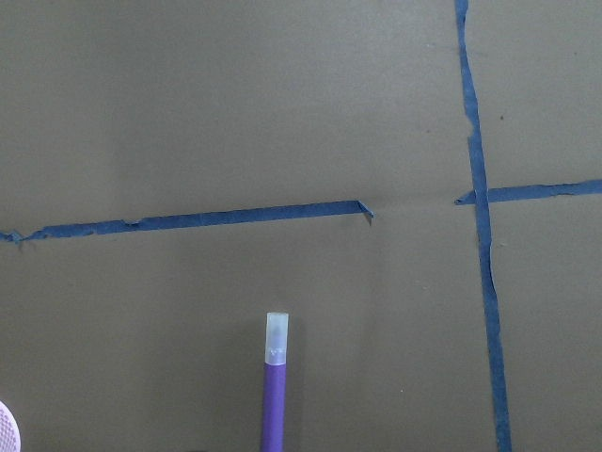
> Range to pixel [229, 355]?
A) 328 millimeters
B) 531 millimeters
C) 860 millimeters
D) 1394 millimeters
A
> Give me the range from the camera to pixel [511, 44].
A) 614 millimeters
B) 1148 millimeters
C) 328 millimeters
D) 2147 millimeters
C
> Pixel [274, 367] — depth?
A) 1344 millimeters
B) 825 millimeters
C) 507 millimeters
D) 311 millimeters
D
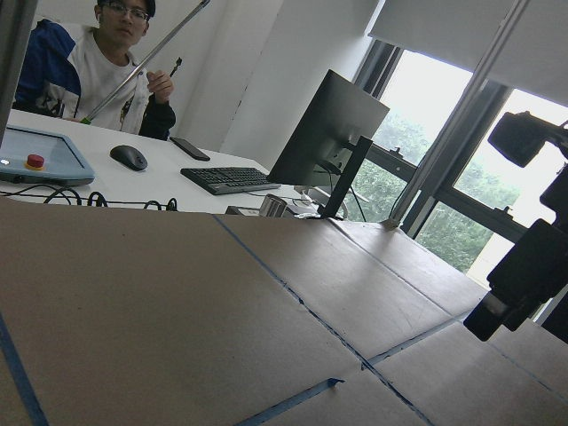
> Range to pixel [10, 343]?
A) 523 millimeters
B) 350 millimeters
B
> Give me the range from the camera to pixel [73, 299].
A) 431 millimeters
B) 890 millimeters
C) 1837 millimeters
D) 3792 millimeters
A
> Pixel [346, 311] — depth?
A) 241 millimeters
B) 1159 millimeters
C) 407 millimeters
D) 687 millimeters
D
